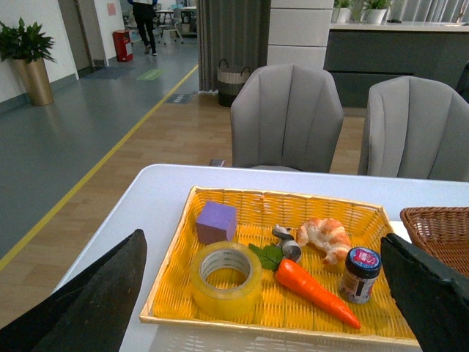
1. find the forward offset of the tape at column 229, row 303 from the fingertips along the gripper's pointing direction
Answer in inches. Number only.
7.5
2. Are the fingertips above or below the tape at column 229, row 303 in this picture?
above
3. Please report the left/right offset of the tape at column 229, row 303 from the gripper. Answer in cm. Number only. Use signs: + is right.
-1.5
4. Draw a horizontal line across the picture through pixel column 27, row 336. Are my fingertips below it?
no
